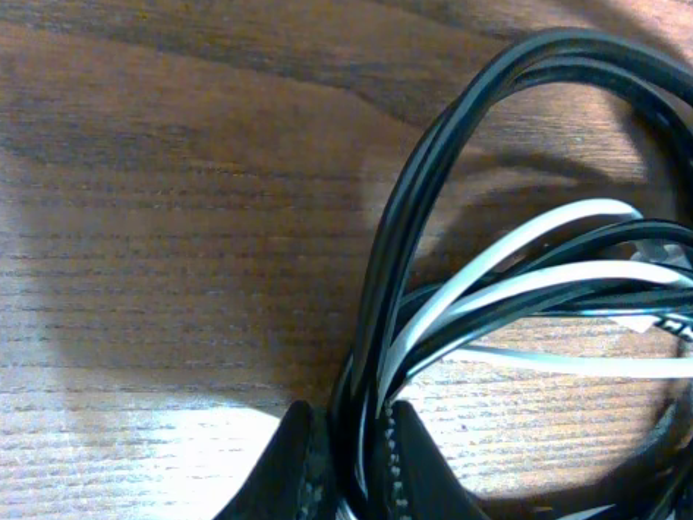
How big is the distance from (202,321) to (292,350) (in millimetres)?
18

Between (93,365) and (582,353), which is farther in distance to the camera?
(582,353)

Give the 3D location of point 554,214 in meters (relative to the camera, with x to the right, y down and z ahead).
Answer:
(0.041, -0.009, 0.092)

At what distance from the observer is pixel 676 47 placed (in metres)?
0.092

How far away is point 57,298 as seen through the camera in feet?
0.276

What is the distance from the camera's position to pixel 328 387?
0.331 feet

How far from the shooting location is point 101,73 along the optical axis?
0.074 metres

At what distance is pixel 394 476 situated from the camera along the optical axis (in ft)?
0.207

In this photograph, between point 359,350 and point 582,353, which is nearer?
point 359,350

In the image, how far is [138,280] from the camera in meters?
0.086

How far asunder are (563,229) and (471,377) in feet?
0.126

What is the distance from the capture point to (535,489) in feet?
0.406

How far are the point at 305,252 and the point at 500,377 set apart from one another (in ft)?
0.181

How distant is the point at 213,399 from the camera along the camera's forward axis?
9.6 centimetres

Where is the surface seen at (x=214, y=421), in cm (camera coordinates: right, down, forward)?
(-2.7, 3.3, 9.8)

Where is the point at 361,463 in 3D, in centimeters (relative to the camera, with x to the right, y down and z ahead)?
(0.2, 2.9, 6.8)

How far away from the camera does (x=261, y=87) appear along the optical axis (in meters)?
0.080

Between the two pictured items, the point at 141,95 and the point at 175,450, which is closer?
the point at 141,95

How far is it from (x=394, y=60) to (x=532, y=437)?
3.72 inches

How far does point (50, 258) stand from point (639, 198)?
0.116 m

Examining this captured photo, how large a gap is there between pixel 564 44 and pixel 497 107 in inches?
0.60
